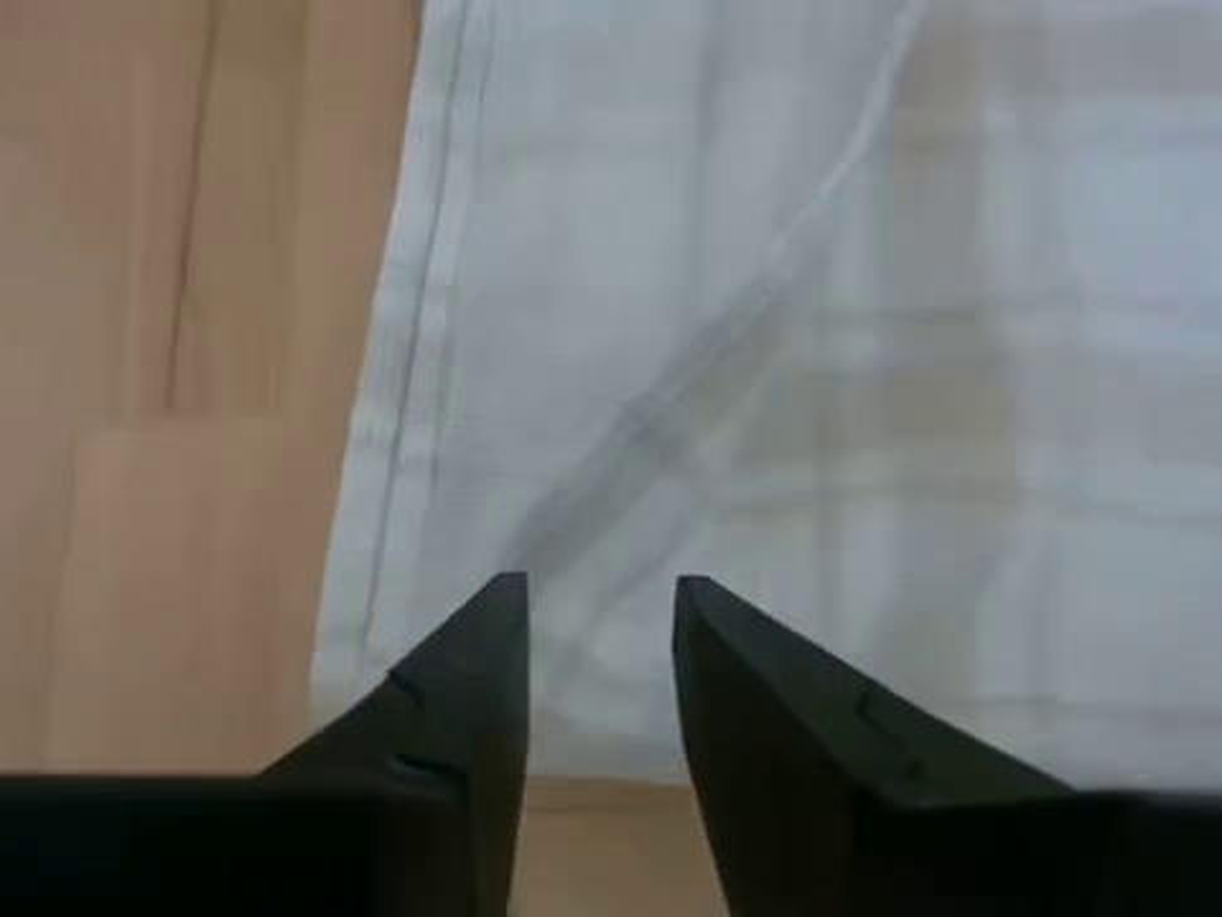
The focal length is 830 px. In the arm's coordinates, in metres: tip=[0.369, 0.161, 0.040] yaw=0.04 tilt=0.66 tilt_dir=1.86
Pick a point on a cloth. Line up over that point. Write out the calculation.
Cloth: at (859, 319)
Where the gripper would land: (635, 629)
Gap right in the image ≈ 0.046 m
Gap up in the image ≈ 0.059 m
Image right, in the arm's axes = (cos(yaw), sin(yaw)) = (cos(0.04), sin(0.04)) = (0.999, 0.040)
Image up, in the arm's axes = (-sin(yaw), cos(yaw)) = (-0.040, 0.999)
Move = gap right × image right + gap up × image up = 0.046 × (0.999, 0.040) + 0.059 × (-0.040, 0.999) = (0.044, 0.061) m
Goal = tip + move = (0.369, 0.161) + (0.044, 0.061) = (0.413, 0.222) m
Length of the move = √(0.044² + 0.061²) = 0.075 m
Lined up before the move (within 0.02 m)? 0.075 ≥ 0.02, so no
